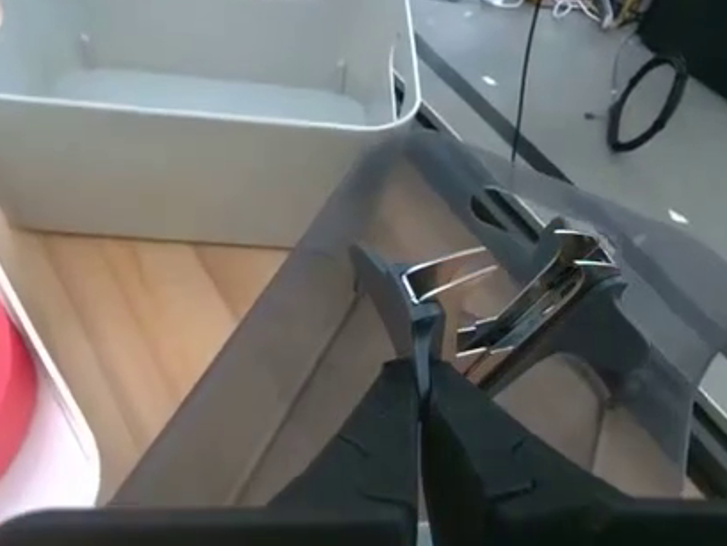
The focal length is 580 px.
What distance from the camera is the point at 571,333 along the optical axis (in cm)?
13.1

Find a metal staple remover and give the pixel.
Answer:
(518, 303)

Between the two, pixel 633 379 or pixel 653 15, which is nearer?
pixel 633 379

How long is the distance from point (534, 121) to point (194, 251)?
1705 mm

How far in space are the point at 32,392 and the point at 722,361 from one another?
1.478m

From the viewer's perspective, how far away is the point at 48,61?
308mm

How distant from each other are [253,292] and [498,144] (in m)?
1.550

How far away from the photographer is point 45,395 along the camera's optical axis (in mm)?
213

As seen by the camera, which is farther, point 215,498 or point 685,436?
point 685,436

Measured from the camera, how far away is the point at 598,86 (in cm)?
196.0

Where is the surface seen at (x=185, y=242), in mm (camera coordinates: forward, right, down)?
(272, -84, -14)

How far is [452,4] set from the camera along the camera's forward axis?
2.170 m

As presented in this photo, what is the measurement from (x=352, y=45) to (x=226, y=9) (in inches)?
2.79

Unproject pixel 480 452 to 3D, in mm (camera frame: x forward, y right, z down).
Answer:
(69, 14, 22)

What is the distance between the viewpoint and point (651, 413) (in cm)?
24.4

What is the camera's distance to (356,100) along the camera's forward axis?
0.347 metres

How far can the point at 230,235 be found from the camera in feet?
0.877

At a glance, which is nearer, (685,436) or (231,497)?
(231,497)
